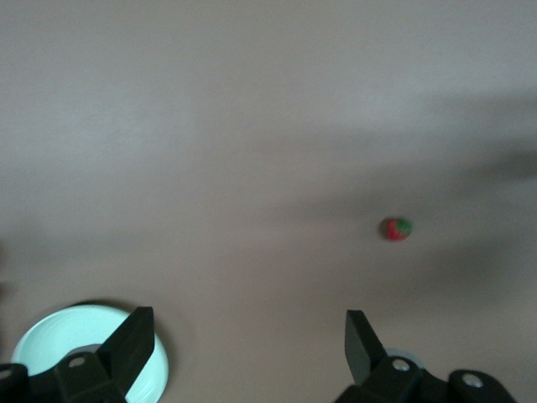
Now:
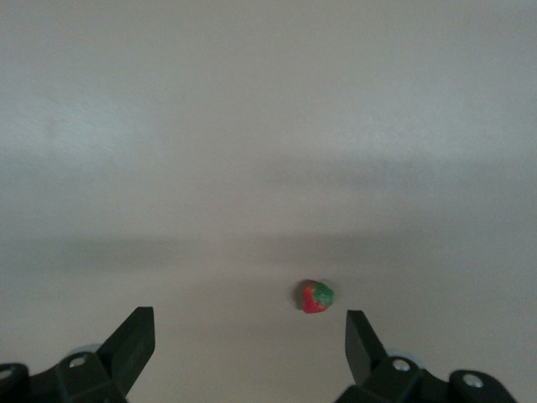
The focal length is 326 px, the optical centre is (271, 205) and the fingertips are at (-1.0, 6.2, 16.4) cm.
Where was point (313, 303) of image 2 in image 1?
[396, 234]
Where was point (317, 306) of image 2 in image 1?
[399, 235]
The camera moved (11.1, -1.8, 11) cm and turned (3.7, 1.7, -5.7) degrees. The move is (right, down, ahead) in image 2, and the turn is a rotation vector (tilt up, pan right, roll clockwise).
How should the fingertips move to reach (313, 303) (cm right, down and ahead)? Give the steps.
Same point in image 1: (396, 234)
Lens distortion: small
Without the rotation = (396, 234) rotated by (-3.7, -1.7, 5.7) degrees = (382, 267)
Disparity in x = 382 - 313 = 69 px
Pixels from centre = 382 - 271 = 111 px
Depth = (focal length · move right - pixels from centre · move ahead) / disparity = (326 · 11.1 - 111 · 11) / 69 = (3618.6 - 1221) / 69 = 2397.6 / 69 = 34.7 cm
Right of the camera = (x - centre x) · depth / focal length = (313 - 271) · 34.7 / 326 = 4.5 cm
Down from the camera = (y - centre y) · depth / focal length = (303 - 205) · 34.7 / 326 = 10.4 cm
From the fingertips = (right, down, depth) - fingertips = (4.5, 10.4, 34.7) - (-1.0, 6.2, 16.4) = (5.5, 4.2, 18.3) cm
Between the fingers? no
